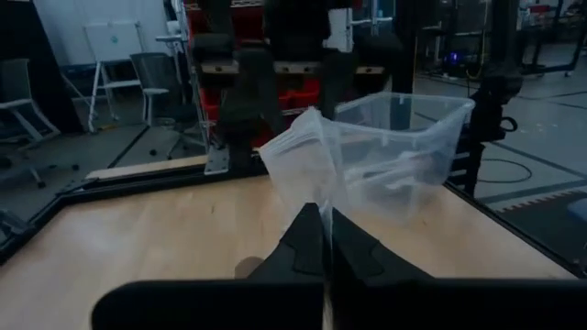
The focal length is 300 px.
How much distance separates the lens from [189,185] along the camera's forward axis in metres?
0.628

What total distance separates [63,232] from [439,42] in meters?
6.225

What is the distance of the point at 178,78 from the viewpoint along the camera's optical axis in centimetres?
304.5

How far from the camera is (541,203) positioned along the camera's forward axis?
1.784m

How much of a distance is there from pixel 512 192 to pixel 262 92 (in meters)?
2.237

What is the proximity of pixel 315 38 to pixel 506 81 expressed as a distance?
610 millimetres

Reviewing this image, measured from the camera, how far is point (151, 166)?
0.752 meters

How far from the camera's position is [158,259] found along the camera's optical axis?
41.5 cm

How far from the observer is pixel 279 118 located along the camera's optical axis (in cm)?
24.6

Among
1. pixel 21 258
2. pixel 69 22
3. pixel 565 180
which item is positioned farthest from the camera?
pixel 69 22

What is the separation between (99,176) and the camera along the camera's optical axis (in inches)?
27.53

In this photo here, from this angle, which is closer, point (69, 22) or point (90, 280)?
point (90, 280)

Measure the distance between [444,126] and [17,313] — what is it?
1.892 feet

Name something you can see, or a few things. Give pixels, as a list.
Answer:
- clear plastic bag (307, 170)

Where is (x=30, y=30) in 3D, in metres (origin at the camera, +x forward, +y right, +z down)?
(3.484, -3.136, -1.624)

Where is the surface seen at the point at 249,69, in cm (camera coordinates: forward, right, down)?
(25.1, -3.8, -8.3)

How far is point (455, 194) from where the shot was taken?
514mm

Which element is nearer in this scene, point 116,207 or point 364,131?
point 364,131
